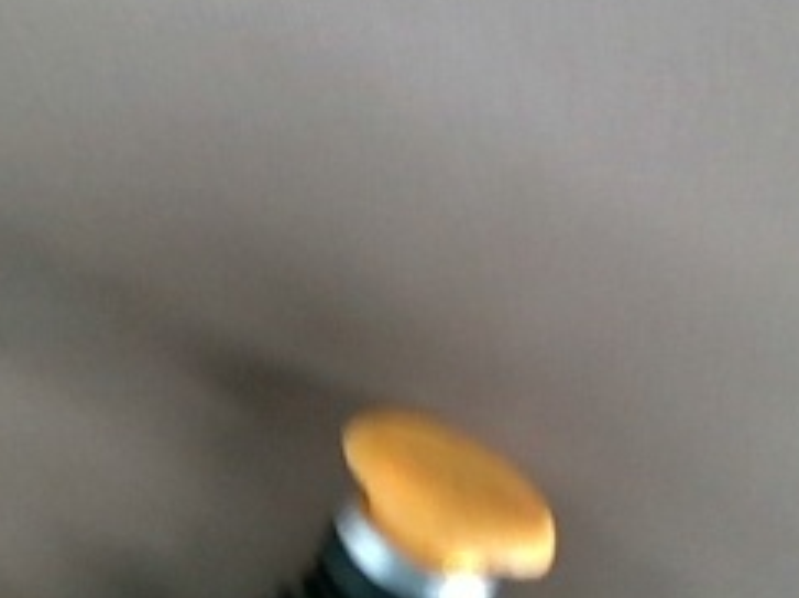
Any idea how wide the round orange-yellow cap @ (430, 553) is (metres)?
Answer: 0.038 metres wide.
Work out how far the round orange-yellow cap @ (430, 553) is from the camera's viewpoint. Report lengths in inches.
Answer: Somewhere near 8.1 inches.
